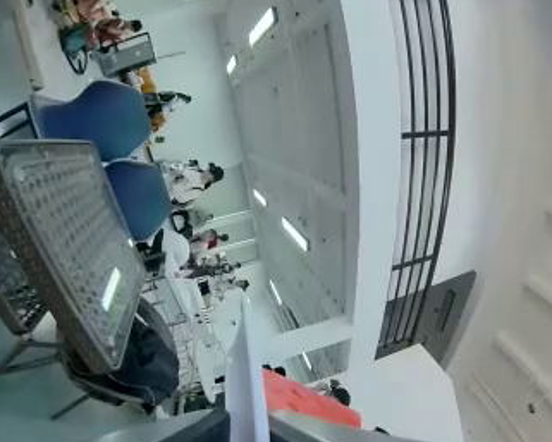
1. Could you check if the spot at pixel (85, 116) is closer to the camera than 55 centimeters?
no
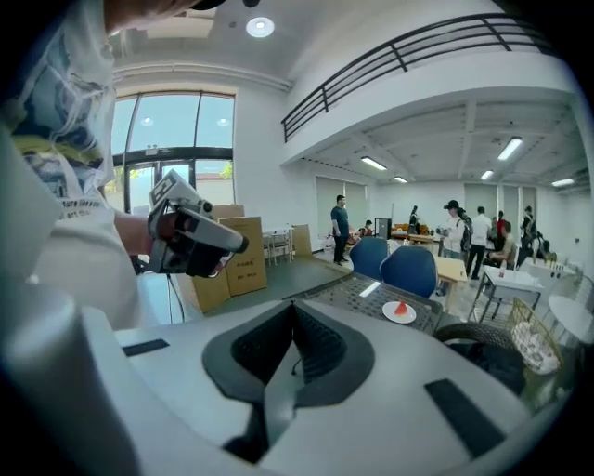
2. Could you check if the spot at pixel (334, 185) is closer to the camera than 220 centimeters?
no
